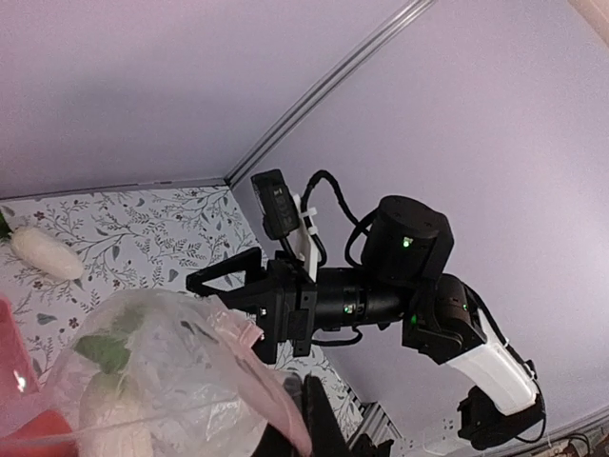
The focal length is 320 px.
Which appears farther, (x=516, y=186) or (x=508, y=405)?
(x=516, y=186)

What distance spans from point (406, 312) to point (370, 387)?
2.028 feet

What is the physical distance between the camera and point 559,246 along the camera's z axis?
51.2 centimetres

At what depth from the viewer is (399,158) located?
0.66m

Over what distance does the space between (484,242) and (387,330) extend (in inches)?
12.29

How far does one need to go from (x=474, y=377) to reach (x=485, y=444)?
16.8 cm

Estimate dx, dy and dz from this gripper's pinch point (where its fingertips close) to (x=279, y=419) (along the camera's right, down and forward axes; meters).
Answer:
(-0.006, -0.006, -0.026)

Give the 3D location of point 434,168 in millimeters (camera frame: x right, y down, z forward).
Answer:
(275, -117, 628)

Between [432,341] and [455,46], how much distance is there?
59.8 centimetres

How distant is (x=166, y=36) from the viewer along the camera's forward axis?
1.201 ft

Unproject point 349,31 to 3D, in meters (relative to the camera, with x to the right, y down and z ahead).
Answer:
(0.097, -0.388, 0.571)

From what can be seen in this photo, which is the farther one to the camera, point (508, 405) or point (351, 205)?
point (351, 205)

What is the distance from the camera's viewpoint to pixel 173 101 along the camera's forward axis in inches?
19.54

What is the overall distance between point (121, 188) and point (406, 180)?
601 millimetres

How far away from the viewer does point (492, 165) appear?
565 millimetres

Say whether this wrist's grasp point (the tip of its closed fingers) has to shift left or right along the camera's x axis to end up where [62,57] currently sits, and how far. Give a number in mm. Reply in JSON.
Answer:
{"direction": "left", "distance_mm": 295}

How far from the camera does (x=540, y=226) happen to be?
1.740ft

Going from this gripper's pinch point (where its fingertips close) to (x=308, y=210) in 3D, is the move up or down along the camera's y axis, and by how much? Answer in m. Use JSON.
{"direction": "up", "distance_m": 0.062}

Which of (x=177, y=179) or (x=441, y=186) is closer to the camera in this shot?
(x=441, y=186)

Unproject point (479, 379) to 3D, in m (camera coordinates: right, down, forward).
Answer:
(0.203, 0.177, 0.304)

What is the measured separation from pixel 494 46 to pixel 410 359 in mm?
737

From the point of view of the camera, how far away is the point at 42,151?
0.39 m

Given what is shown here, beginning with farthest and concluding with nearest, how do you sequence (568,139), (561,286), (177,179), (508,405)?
(177,179) → (561,286) → (568,139) → (508,405)

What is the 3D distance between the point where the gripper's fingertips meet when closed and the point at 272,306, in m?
0.13

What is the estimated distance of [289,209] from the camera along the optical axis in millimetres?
248

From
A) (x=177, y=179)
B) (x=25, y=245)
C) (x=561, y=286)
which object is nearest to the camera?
(x=25, y=245)

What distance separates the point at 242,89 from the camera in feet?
1.89
